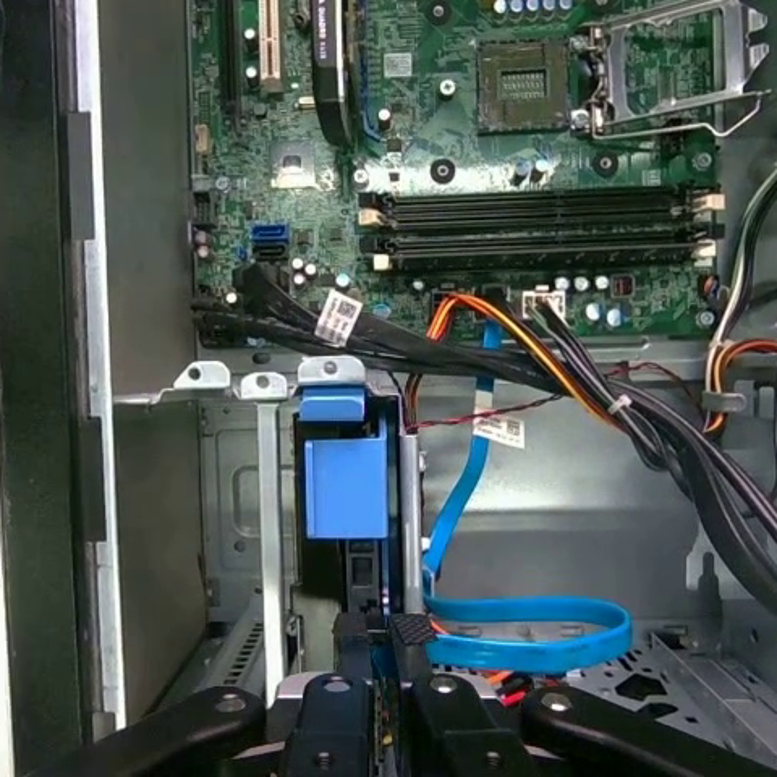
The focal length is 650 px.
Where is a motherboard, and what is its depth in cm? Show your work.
Location: (400, 154)
Edges: (193, 169), (716, 169)
Size in pixels = 716 − 193 = 523 px
Physical size ≈ 24.5 cm
Depth = focal length × physical size / size in pixels = 650 × 24.5 / 523 = 30.4 cm
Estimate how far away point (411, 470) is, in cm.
17.9
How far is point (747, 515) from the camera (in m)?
0.22
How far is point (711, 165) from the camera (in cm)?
29.3
